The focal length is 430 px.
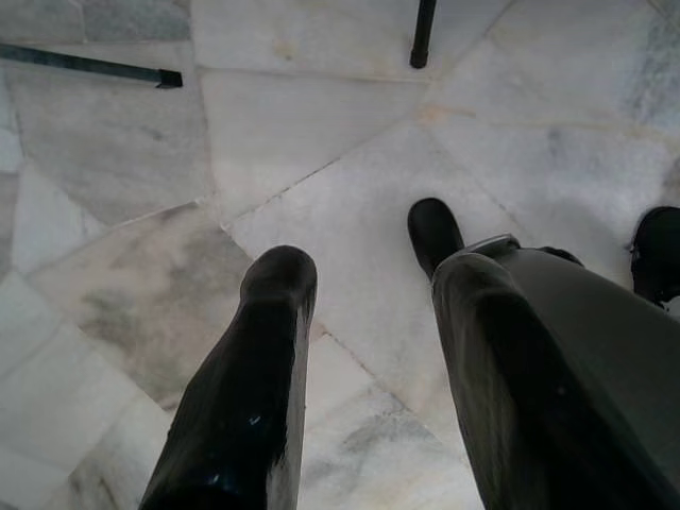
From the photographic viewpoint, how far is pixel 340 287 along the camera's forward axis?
665 millimetres

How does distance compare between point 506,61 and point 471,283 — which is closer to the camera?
point 471,283

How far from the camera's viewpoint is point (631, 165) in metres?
0.60

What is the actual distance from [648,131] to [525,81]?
0.603 feet

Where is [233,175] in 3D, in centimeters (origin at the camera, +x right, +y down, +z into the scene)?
(-17.1, -12.2, 65.8)

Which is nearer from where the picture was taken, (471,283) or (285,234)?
(471,283)

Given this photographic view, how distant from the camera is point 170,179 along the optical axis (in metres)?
0.67

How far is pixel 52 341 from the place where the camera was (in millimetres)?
738

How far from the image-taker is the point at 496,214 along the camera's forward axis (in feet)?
2.06

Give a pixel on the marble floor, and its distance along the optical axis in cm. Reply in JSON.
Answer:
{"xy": [319, 129], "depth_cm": 63.5}

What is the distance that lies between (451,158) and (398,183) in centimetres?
8.2

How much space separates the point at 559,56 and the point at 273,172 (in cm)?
43.5

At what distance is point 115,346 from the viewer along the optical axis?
2.377 ft

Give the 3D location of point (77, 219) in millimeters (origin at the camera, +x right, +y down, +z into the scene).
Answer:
(-437, -59, 698)

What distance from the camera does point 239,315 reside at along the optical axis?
0.251 feet

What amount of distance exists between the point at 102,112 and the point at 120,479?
637 millimetres

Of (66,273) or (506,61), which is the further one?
(66,273)

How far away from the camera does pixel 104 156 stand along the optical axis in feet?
2.22
